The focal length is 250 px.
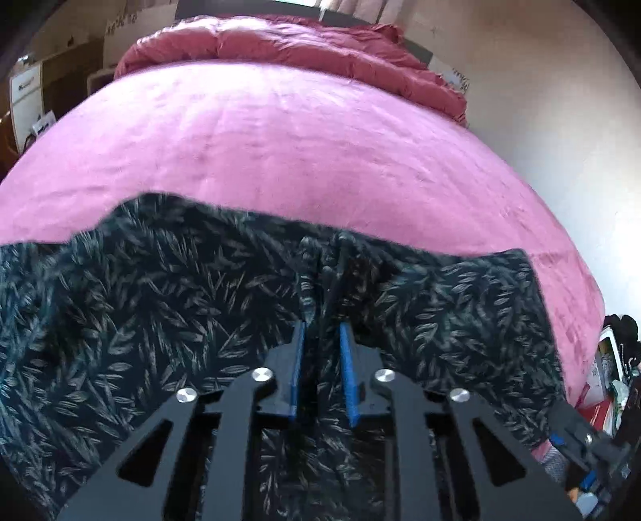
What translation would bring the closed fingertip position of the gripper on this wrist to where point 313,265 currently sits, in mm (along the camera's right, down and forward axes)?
(-3, -36, 3)

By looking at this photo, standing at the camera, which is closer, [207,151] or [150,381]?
[150,381]

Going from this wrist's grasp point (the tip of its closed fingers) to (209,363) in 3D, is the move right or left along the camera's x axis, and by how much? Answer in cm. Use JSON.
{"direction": "left", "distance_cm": 5.0}

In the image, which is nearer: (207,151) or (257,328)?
(257,328)

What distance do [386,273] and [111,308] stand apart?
0.511ft

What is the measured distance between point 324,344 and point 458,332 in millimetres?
89

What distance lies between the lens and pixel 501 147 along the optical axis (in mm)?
1502

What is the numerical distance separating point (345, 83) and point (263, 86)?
385mm

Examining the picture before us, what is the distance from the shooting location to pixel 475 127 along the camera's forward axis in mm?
1689

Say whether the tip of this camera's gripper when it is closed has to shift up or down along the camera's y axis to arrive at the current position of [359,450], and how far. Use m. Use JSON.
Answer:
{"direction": "down", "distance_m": 0.046}

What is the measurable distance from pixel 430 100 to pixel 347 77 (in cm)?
49.4

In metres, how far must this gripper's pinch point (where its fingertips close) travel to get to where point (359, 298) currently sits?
0.029

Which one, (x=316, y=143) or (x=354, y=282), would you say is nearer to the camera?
(x=354, y=282)

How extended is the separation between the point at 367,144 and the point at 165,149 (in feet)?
0.787

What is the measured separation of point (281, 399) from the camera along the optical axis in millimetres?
66

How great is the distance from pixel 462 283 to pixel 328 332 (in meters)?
0.107

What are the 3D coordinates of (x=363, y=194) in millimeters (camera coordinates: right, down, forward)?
(40, -65, 211)

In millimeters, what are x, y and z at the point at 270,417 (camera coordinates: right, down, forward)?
(-14, 43, 61)

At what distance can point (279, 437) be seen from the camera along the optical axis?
0.280 ft

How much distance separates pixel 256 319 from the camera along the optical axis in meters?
0.117

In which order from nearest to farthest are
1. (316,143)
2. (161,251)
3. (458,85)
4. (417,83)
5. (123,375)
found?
(123,375), (161,251), (316,143), (417,83), (458,85)

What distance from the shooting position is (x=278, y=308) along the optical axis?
0.399 ft

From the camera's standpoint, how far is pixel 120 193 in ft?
0.458

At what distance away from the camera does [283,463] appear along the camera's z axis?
0.079 meters

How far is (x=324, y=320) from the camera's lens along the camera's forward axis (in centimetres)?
11.8

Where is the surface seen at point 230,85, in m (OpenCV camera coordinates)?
(-0.158, -0.325, 0.331)

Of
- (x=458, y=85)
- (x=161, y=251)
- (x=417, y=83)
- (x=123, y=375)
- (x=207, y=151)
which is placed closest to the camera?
(x=123, y=375)
